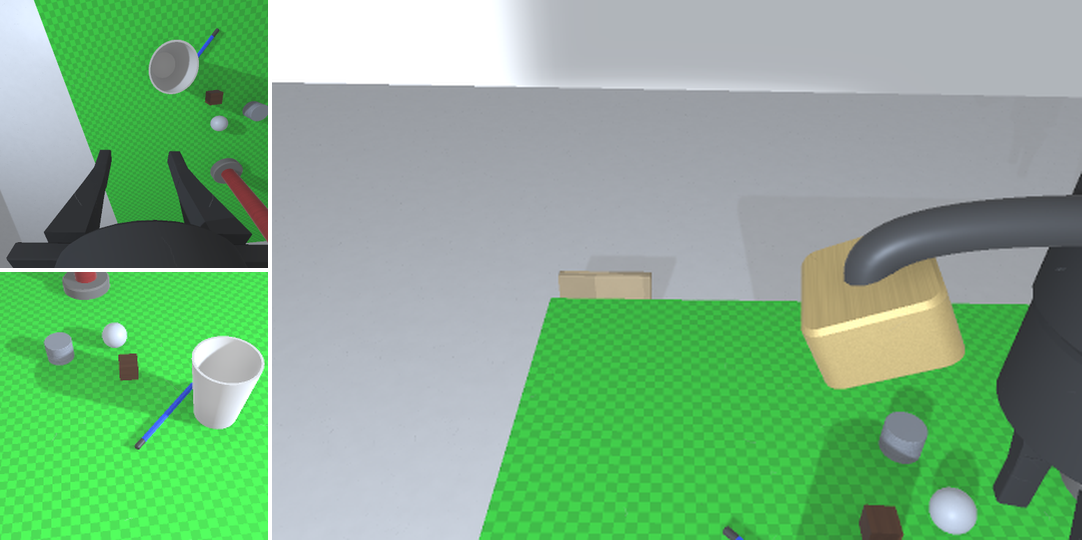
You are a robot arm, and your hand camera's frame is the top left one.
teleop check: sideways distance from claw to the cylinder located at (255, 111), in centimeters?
28.7 centimeters to the right, roughly.
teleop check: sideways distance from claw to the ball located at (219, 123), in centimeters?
20.7 centimeters to the right, roughly.
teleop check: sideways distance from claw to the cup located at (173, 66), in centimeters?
8.6 centimeters to the right, roughly.
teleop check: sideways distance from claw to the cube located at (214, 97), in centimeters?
18.2 centimeters to the right, roughly.
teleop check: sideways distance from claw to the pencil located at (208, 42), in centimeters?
15.2 centimeters to the right, roughly.
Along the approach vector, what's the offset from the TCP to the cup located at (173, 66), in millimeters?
267 millimeters in the pointing direction.
